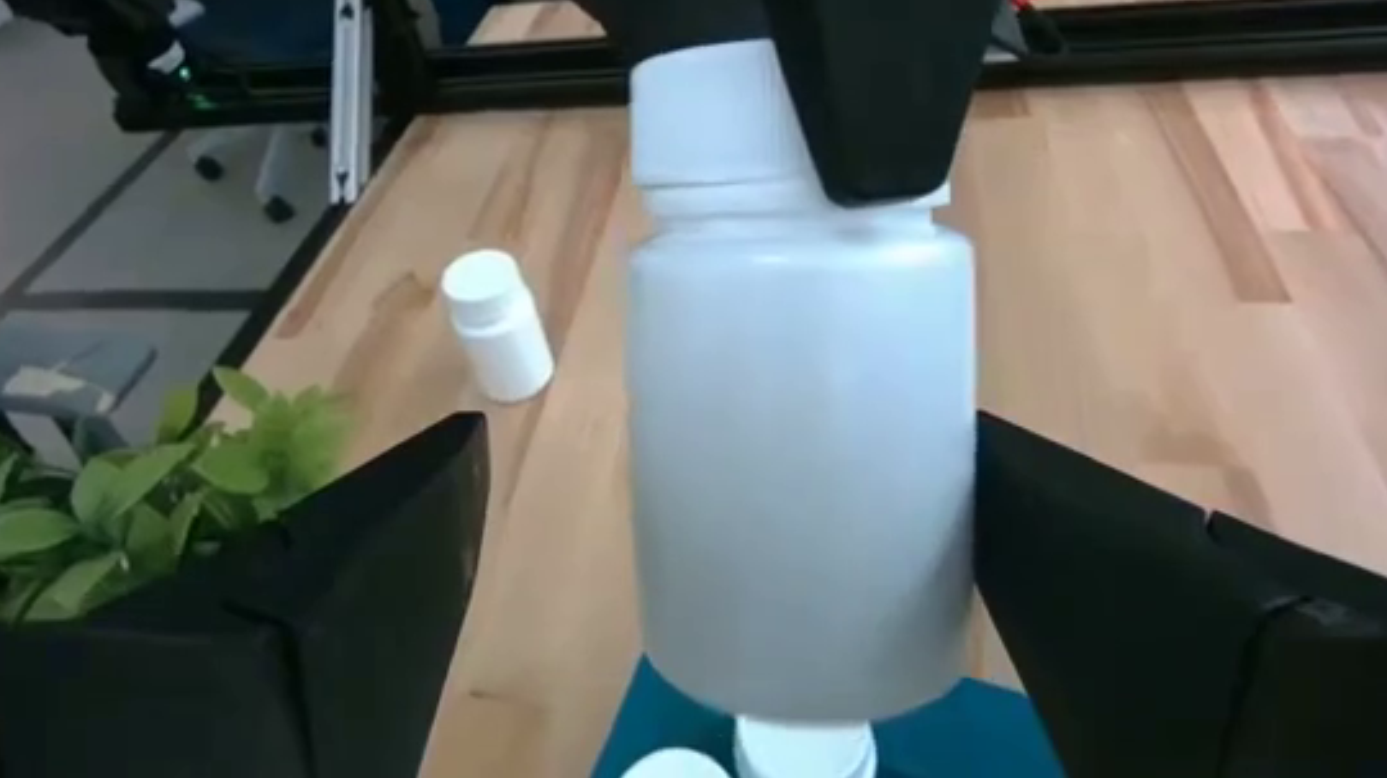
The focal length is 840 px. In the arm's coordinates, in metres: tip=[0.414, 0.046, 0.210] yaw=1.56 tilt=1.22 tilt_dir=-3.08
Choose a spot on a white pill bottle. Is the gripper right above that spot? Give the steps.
White pill bottle: at (797, 473)
Where the gripper would land: (739, 453)
Offset right in the image ≈ 0.006 m
Offset up in the image ≈ -0.019 m
Image right, in the arm's axes = (cos(yaw), sin(yaw)) = (cos(1.56), sin(1.56)) = (0.011, 1.000)
Image up, in the arm's axes = (-sin(yaw), cos(yaw)) = (-1.000, 0.011)
Move = offset right · image right + offset up · image up = 0.006 · (0.011, 1.000) + (-0.019) · (-1.000, 0.011) = (0.019, 0.006) m
Target = tip + move = (0.414, 0.046) + (0.019, 0.006) = (0.433, 0.052) m
Length of the move = √(0.019² + 0.006²) = 0.01992 m
Lined up (within 0.02 m)? 0.01992 < 0.02, so yes
